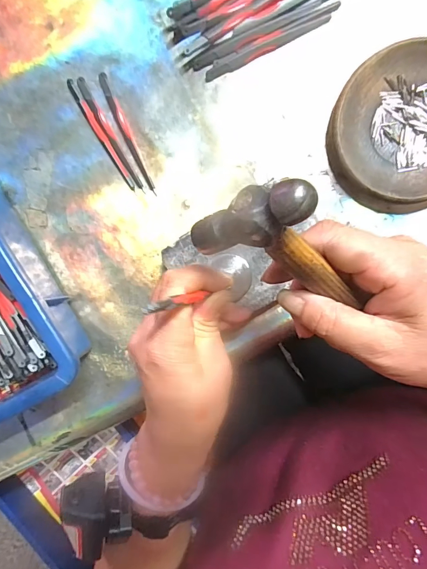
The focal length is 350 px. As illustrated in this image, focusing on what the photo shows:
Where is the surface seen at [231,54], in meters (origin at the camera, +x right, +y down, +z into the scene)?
(0.014, -0.182, 0.294)

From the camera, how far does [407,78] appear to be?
283 mm

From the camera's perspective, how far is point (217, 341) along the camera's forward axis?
0.225 m

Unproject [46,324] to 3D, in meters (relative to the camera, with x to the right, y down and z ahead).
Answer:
(-0.124, 0.030, 0.257)

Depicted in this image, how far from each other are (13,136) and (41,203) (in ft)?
0.212

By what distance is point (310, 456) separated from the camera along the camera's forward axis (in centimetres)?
28.8

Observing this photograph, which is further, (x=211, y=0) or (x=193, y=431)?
(x=211, y=0)

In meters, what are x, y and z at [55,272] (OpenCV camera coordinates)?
(-0.148, -0.010, 0.327)

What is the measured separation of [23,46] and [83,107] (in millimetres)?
75

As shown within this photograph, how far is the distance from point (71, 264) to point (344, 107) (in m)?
0.263

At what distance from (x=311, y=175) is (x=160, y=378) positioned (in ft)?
0.685

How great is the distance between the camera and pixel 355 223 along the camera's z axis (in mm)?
303

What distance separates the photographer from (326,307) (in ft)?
0.609

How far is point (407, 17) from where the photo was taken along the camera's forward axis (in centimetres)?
29.0

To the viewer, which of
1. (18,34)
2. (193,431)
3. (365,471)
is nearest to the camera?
(193,431)

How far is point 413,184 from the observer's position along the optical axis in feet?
0.937

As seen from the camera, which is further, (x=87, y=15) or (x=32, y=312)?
(x=87, y=15)

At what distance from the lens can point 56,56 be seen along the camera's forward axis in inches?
12.29

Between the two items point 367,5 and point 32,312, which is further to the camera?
point 367,5

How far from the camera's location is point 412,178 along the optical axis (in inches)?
11.31

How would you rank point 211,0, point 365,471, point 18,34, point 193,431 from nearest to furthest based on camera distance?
point 193,431 → point 365,471 → point 211,0 → point 18,34

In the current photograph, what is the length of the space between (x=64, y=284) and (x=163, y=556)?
0.807ft

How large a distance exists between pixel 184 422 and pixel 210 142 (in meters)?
0.227
